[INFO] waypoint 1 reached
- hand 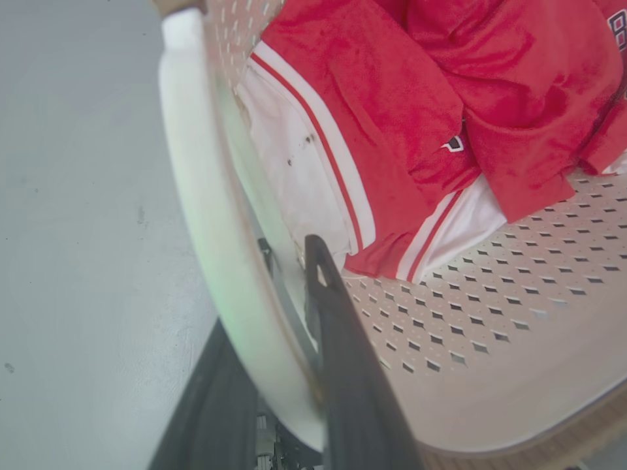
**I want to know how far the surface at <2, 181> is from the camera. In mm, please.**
341 millimetres

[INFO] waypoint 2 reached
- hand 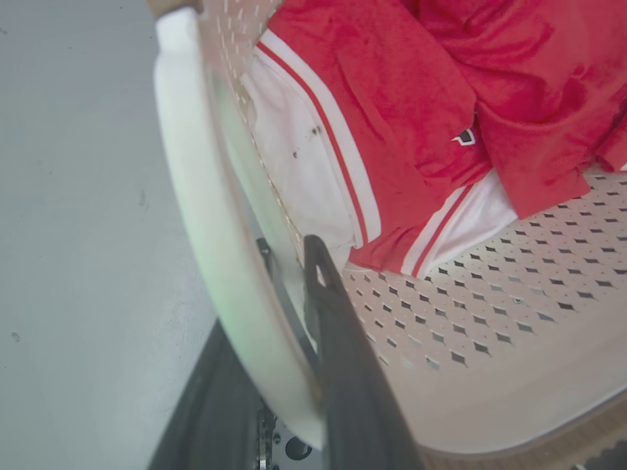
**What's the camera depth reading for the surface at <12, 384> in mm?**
387 millimetres

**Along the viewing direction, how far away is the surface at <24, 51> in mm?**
356 millimetres

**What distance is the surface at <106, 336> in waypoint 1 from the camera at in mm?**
373 millimetres

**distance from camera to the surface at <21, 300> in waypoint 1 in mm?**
361 millimetres

